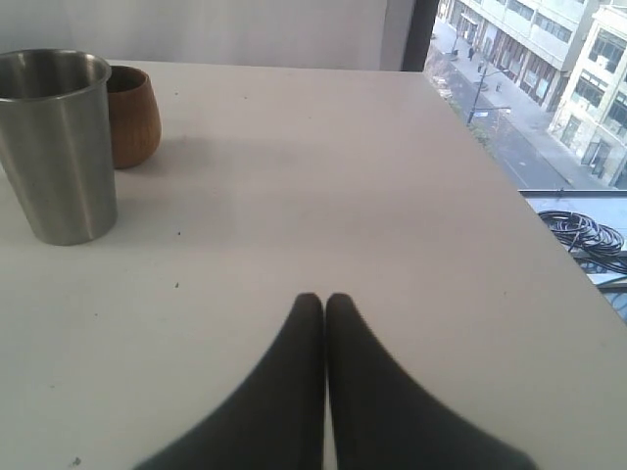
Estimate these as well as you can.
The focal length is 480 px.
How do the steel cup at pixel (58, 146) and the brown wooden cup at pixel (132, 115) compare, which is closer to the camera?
Pretty sure it's the steel cup.
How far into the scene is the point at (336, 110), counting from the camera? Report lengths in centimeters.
Maybe 67.4 cm.
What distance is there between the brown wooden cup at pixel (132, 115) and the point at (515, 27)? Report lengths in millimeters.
The distance is about 1766 mm.
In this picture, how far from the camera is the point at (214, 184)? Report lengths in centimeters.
It's about 48.6 cm away.
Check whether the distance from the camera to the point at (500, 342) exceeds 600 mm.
No.
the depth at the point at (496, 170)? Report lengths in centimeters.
Its depth is about 57.4 cm.
